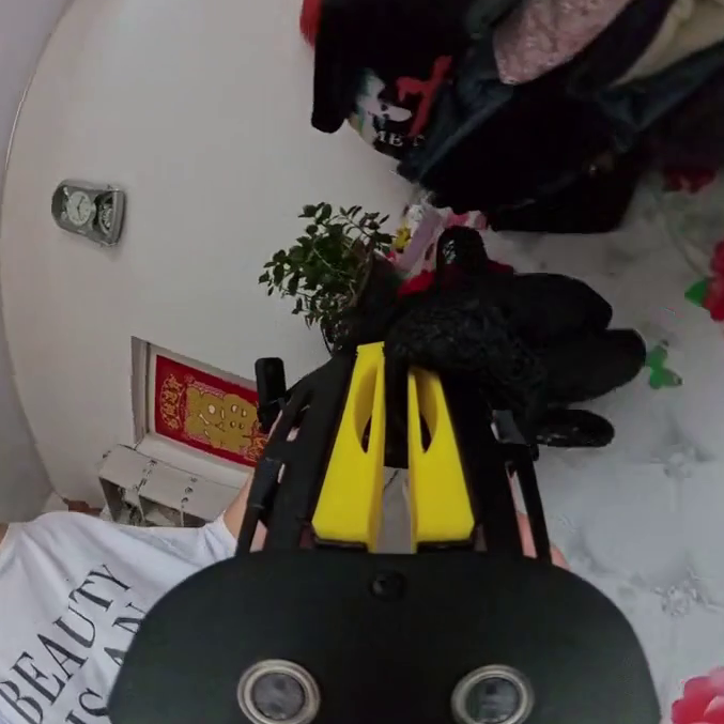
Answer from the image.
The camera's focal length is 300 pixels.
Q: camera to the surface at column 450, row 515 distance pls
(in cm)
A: 6.2 cm
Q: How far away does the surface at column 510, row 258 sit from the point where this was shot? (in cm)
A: 42.1 cm
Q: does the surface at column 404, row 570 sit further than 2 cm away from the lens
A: yes
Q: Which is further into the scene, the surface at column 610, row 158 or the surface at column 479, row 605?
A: the surface at column 610, row 158
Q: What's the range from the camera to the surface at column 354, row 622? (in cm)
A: 4.0 cm
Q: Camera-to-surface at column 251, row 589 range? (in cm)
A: 4.5 cm
